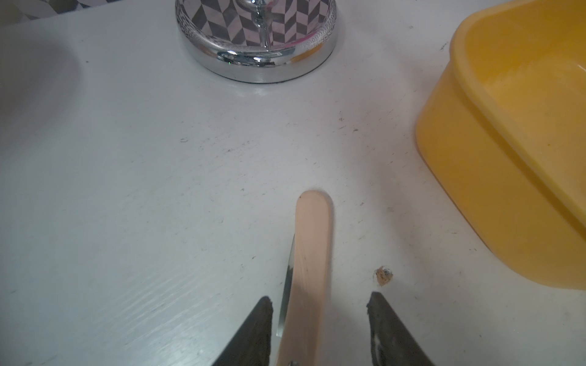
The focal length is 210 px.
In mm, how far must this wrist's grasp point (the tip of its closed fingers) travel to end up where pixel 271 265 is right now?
39

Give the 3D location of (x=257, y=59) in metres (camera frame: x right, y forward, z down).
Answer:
(-0.036, 0.175, -0.102)

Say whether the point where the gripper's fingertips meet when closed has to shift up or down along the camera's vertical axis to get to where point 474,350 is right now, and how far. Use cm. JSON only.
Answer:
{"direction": "down", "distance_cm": 3.6}

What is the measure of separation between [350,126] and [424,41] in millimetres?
147

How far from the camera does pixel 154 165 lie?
147mm

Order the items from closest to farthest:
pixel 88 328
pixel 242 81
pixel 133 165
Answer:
pixel 88 328
pixel 133 165
pixel 242 81

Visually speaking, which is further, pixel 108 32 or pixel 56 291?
pixel 108 32

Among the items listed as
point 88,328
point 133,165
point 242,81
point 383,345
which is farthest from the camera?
point 242,81

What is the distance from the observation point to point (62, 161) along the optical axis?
143mm

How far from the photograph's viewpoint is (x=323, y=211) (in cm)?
14.0

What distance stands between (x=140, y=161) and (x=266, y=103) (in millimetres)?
104

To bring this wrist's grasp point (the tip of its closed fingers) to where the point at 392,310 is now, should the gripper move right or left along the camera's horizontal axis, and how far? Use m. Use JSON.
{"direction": "right", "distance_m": 0.032}

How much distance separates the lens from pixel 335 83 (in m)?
0.191

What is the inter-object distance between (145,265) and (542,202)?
212 millimetres

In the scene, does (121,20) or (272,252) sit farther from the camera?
(121,20)

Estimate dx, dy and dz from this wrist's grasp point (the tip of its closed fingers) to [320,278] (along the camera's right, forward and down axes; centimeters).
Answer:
(0.7, 2.9, 0.0)

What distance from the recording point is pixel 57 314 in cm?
11.0

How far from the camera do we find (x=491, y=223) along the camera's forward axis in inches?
4.89

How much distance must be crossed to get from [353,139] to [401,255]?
88 millimetres

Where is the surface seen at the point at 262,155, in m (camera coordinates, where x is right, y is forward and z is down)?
(-0.028, 0.157, -0.023)

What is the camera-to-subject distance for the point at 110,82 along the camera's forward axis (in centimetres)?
17.4

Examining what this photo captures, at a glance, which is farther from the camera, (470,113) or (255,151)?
(255,151)

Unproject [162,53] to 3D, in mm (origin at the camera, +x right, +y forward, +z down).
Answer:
(-128, 191, -116)

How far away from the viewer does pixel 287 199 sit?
14.4 centimetres

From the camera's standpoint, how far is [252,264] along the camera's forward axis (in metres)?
0.126

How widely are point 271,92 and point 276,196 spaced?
92 mm

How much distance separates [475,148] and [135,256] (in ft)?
0.685
